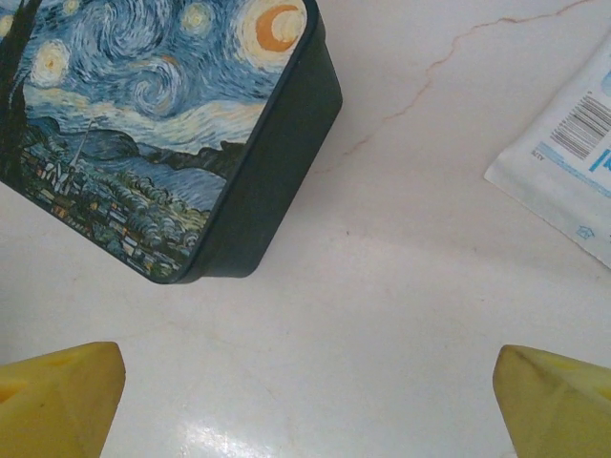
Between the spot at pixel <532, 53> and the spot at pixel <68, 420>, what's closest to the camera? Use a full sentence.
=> Of the spot at pixel <532, 53> and the spot at pixel <68, 420>, the lower depth value goes to the spot at pixel <68, 420>.
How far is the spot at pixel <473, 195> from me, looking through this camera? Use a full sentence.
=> The spot at pixel <473, 195> appears at a camera distance of 7.4 inches.
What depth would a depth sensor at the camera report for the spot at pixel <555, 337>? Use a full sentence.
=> The depth of the spot at pixel <555, 337> is 6.7 inches.
